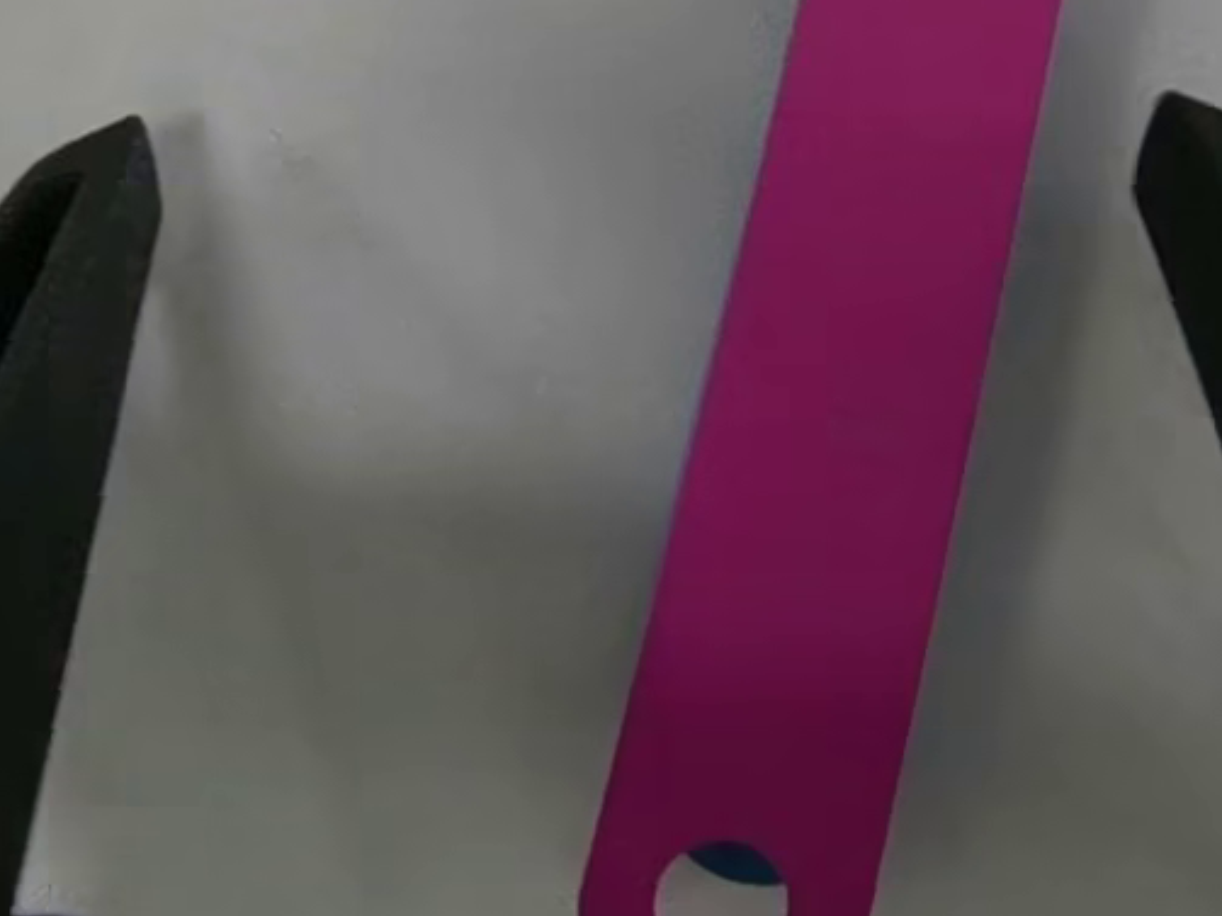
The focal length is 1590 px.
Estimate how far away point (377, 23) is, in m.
0.14
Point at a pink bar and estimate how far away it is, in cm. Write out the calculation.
Location: (768, 717)
Opposite edges: (749, 214), (1002, 276)
Span in the image = sqrt((1002 - 749)^2 + (276 - 214)^2) = 260 px
Actual span ≈ 1.9 cm
Distance = focal length * actual span / span in the image = 1590 * 1.9 / 260 = 11.6 cm
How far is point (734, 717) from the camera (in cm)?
11.2
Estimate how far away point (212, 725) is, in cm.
12.5
